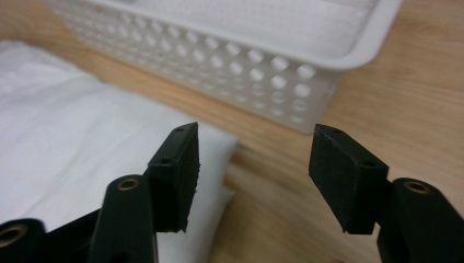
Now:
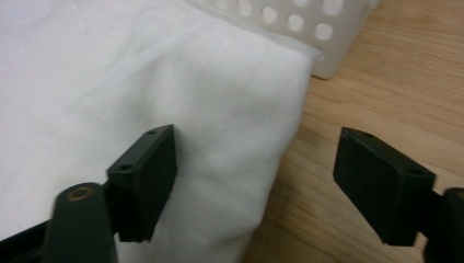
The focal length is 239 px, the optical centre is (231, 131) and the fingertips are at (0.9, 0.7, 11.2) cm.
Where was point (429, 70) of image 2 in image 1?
[405, 116]
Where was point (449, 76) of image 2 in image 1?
[421, 121]
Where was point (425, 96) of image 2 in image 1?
[400, 138]
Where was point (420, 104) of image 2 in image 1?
[396, 144]
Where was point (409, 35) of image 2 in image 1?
[391, 85]
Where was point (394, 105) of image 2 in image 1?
[374, 144]
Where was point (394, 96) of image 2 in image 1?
[374, 137]
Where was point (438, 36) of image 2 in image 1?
[415, 86]
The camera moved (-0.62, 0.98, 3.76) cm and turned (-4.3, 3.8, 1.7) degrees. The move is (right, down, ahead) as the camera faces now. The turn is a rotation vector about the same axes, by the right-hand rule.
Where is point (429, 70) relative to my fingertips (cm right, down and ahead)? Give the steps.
In image 1: (405, 116)
Lens distortion: small
Without the rotation = (405, 116) rotated by (4.3, -3.8, -1.7) degrees = (382, 94)
Shift in x = 382 - 429 = -47 px
Pixels from centre = 382 - 231 = 151 px
Depth = (focal length × move right - pixels from centre × move ahead) / shift = (239 × (-0.62) - 151 × 3.76) / (-47) = (-148.18 - 567.76) / (-47) = -715.94 / (-47) = 15.2 cm
Right of the camera = (x - centre x) × depth / focal length = (429 - 231) × 15.2 / 239 = 12.6 cm
Down from the camera = (y - centre y) × depth / focal length = (70 - 131) × 15.2 / 239 = -3.9 cm
Offset = (right, down, depth) - fingertips = (12.6, -3.9, 15.2) - (0.9, 0.7, 11.2) = (11.7, -4.6, 4.0) cm
Would closing now pinch that exact spot? no
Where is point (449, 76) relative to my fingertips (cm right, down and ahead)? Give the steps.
In image 1: (421, 121)
Lens distortion: small
Without the rotation = (421, 121) rotated by (4.3, -3.8, -1.7) degrees = (397, 99)
Shift in x = 397 - 449 = -52 px
Pixels from centre = 397 - 231 = 166 px
Depth = (focal length × move right - pixels from centre × move ahead) / shift = (239 × (-0.62) - 166 × 3.76) / (-52) = (-148.18 - 624.16) / (-52) = -772.34 / (-52) = 14.9 cm
Right of the camera = (x - centre x) × depth / focal length = (449 - 231) × 14.9 / 239 = 13.6 cm
Down from the camera = (y - centre y) × depth / focal length = (76 - 131) × 14.9 / 239 = -3.4 cm
Offset = (right, down, depth) - fingertips = (13.6, -3.4, 14.9) - (0.9, 0.7, 11.2) = (12.7, -4.1, 3.7) cm
Would closing now pinch that exact spot? no
